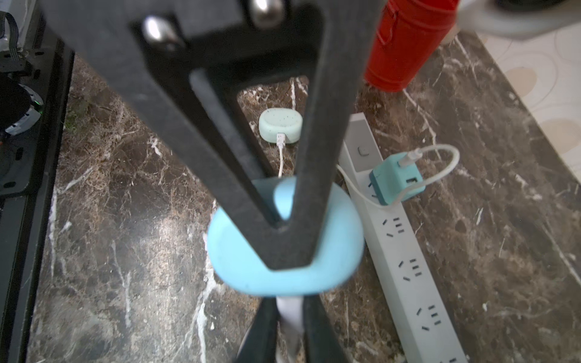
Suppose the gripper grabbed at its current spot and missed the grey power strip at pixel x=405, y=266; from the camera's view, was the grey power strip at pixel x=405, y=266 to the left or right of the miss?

right

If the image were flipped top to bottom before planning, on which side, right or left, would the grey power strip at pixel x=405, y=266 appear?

right

